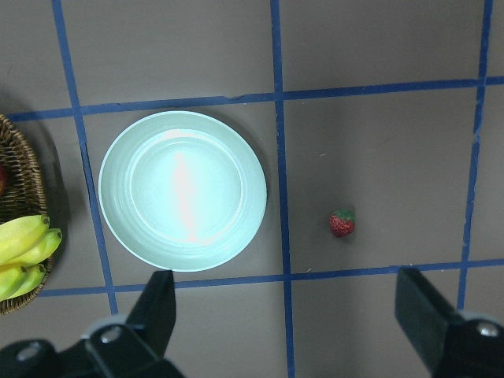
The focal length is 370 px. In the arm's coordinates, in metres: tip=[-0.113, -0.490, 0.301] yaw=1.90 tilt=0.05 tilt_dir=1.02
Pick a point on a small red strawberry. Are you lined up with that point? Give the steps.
Small red strawberry: at (342, 220)
Spot straight below the gripper: (265, 160)
Offset right in the picture ≈ 0.092 m
Offset up in the picture ≈ -0.073 m
Picture right, in the arm's axes = (cos(yaw), sin(yaw)) = (cos(1.90), sin(1.90)) = (-0.323, 0.946)
Picture up, in the arm's axes = (-sin(yaw), cos(yaw)) = (-0.946, -0.323)
Move = offset right · picture right + offset up · picture up = 0.092 · (-0.323, 0.946) + (-0.073) · (-0.946, -0.323) = (0.039, 0.111) m
Goal = tip + move = (-0.113, -0.490) + (0.039, 0.111) = (-0.074, -0.379) m
Length of the move = √(0.039² + 0.111²) = 0.118 m
Lined up (within 0.02 m)? 0.118 ≥ 0.02, so no
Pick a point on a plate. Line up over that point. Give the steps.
Plate: at (183, 183)
Spot straight below the gripper: (265, 160)
Offset right in the picture ≈ -0.101 m
Offset up in the picture ≈ -0.026 m
Picture right, in the arm's axes = (cos(yaw), sin(yaw)) = (cos(1.90), sin(1.90)) = (-0.323, 0.946)
Picture up, in the arm's axes = (-sin(yaw), cos(yaw)) = (-0.946, -0.323)
Move = offset right · picture right + offset up · picture up = -0.101 · (-0.323, 0.946) + (-0.026) · (-0.946, -0.323) = (0.057, -0.087) m
Goal = tip + move = (-0.113, -0.490) + (0.057, -0.087) = (-0.056, -0.577) m
Length of the move = √(0.057² + (-0.087)²) = 0.104 m
Lined up already (within 0.02 m)? 0.104 ≥ 0.02, so no
